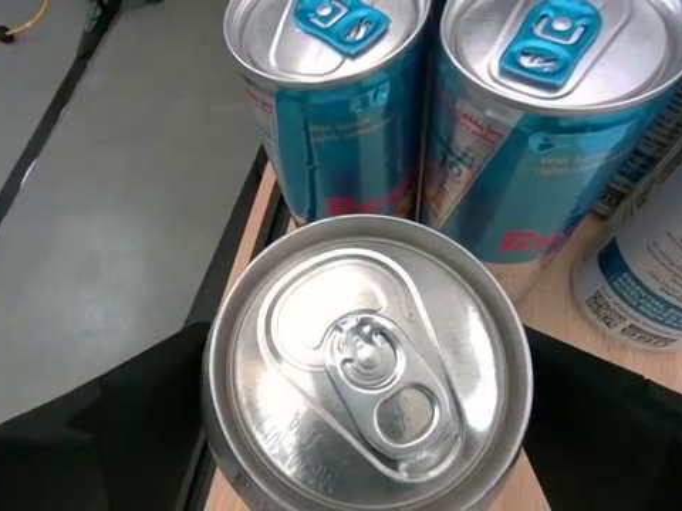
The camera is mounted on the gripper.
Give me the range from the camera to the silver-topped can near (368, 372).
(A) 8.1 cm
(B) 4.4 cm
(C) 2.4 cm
(A) 8.1 cm
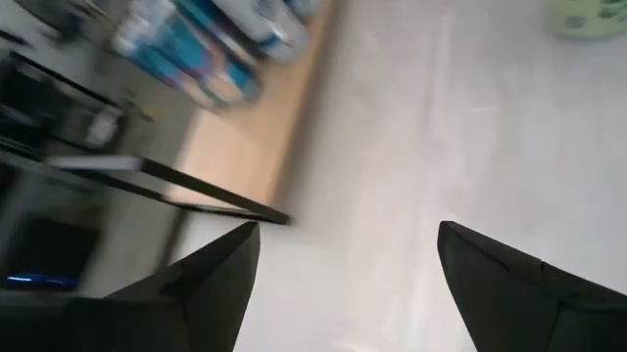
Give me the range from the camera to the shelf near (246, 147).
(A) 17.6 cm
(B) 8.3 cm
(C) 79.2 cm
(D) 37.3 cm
(D) 37.3 cm
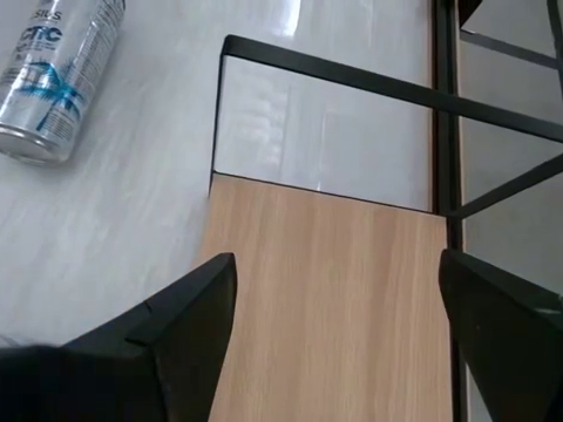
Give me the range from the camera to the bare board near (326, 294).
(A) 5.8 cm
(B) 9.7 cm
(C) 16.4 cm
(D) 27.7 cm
(D) 27.7 cm
